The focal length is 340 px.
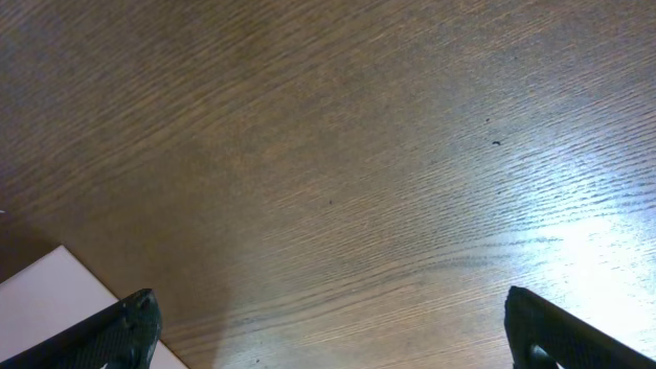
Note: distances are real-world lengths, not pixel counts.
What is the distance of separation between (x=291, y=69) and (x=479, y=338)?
9.62 inches

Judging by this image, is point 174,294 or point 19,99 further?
point 174,294

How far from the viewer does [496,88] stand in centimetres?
19.1

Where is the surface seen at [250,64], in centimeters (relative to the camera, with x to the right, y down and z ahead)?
(-4.6, -7.1, 19.9)

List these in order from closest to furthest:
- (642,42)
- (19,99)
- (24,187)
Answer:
(642,42), (19,99), (24,187)

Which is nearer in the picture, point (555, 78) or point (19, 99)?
point (555, 78)

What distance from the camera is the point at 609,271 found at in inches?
9.10

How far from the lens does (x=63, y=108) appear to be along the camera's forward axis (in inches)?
8.72

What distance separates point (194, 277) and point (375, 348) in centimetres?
16.0

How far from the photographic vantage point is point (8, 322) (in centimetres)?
21.6

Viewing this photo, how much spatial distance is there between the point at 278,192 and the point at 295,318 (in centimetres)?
11.4

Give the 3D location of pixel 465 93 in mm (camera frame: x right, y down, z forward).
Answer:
(78, -52, 194)

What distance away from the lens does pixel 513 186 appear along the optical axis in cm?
21.4

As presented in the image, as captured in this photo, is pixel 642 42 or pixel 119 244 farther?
pixel 119 244

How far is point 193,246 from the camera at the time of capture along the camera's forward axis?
10.14 inches

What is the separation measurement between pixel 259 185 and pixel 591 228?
21.9cm

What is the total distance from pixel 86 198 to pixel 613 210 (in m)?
0.362

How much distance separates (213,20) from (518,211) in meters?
0.220

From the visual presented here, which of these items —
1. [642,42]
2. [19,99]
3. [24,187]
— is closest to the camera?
[642,42]

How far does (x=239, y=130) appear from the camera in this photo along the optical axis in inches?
8.50

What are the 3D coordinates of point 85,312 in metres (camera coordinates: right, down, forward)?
(-0.187, 0.098, 0.257)

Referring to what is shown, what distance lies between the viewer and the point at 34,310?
230 mm

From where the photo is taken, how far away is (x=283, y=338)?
0.945 feet
